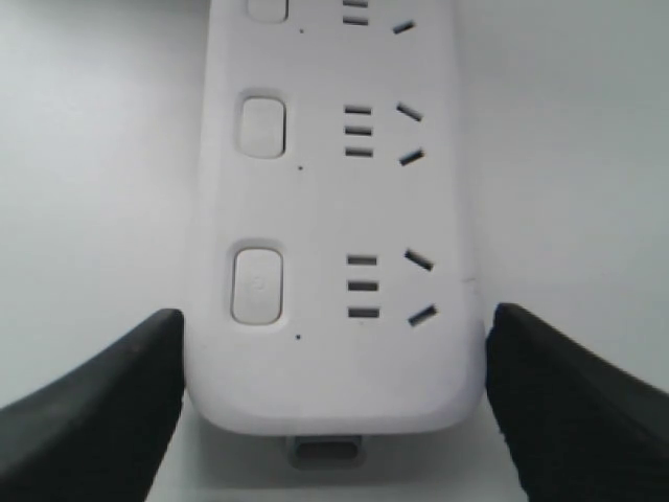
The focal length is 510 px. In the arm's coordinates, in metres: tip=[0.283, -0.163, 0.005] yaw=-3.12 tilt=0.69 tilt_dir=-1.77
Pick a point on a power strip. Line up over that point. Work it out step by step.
Power strip: at (332, 318)
Going straight down, the gripper lands at: (339, 364)
Error right in the image ≈ -0.003 m
Error up in the image ≈ 0.010 m
Image right, in the arm's axes = (cos(yaw), sin(yaw)) = (cos(-3.12), sin(-3.12)) = (-1.000, -0.022)
Image up, in the arm's axes = (-sin(yaw), cos(yaw)) = (0.022, -1.000)
Move = error right × image right + error up × image up = -0.003 × (-1.000, -0.022) + 0.010 × (0.022, -1.000) = (0.003, -0.010) m
New position = tip + move = (0.283, -0.163) + (0.003, -0.010) = (0.286, -0.173) m
Distance to move = √(0.003² + (-0.010)²) = 0.010 m
Lined up already (within 0.02 m)? 0.010 < 0.02, so yes
